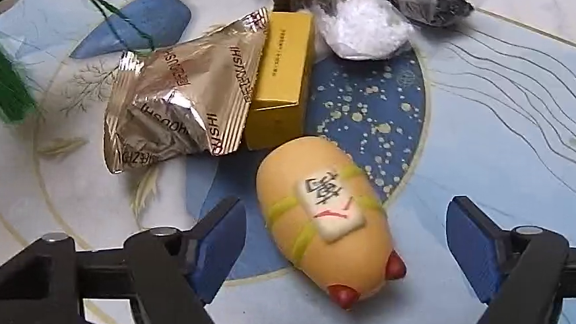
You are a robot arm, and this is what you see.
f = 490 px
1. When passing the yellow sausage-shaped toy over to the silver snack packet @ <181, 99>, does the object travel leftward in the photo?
yes
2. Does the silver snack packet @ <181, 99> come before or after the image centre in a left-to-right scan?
before
